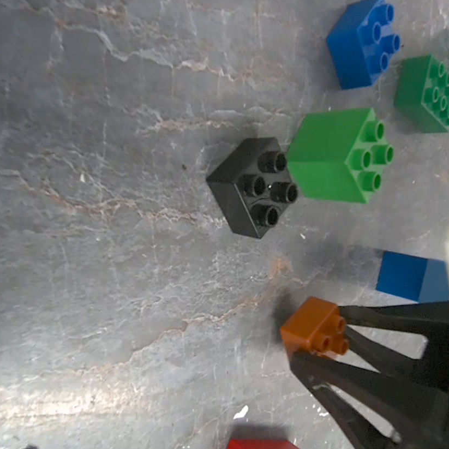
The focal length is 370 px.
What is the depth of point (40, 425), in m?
0.138
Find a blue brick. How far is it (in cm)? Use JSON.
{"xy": [363, 41], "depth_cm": 19.4}
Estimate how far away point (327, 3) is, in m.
0.199
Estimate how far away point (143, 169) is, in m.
0.146
